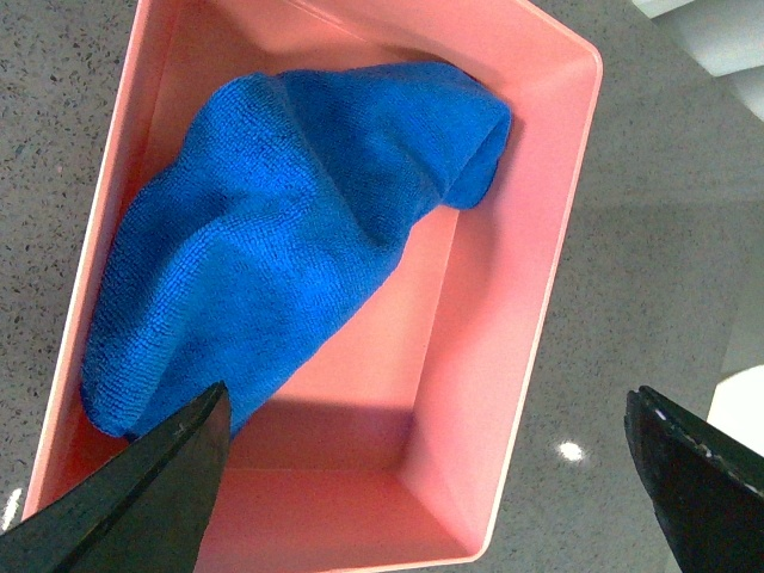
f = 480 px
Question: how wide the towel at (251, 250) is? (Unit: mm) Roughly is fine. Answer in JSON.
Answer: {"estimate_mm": 116}

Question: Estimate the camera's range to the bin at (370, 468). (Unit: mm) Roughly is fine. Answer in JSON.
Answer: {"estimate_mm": 355}

